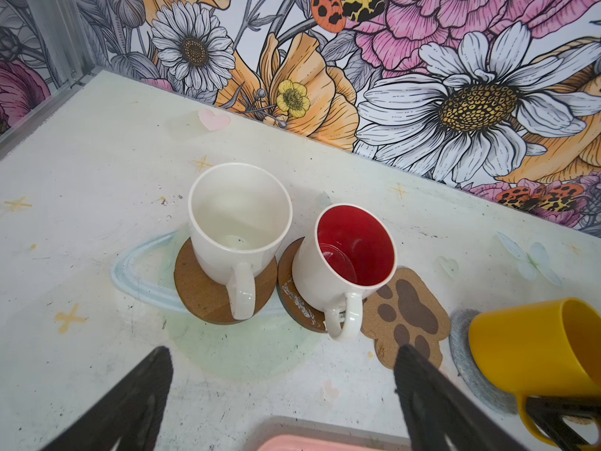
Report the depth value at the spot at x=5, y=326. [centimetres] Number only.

19.9

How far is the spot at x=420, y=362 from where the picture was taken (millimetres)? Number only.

89

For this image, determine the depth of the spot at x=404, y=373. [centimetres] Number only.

9.3

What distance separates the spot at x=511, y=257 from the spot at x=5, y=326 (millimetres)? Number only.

655

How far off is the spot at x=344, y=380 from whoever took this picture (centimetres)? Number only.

26.6

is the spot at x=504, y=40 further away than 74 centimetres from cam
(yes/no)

No

